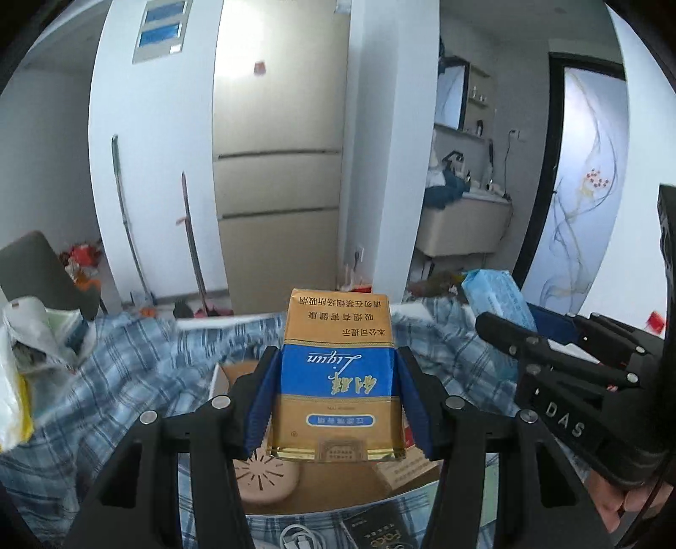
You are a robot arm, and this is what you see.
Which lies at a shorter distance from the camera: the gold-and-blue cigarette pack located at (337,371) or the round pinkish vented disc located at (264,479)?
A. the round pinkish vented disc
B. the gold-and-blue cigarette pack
B
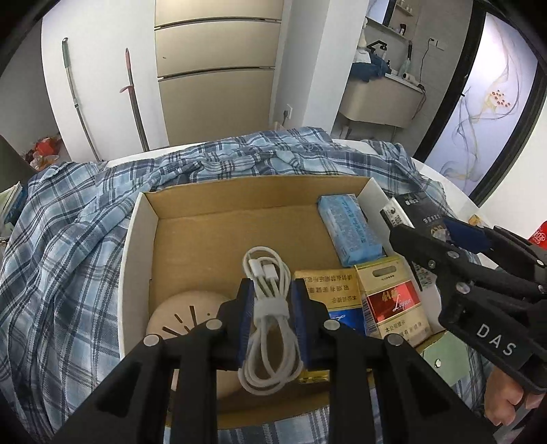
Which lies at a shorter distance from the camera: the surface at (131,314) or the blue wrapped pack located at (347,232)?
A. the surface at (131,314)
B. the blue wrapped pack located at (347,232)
A
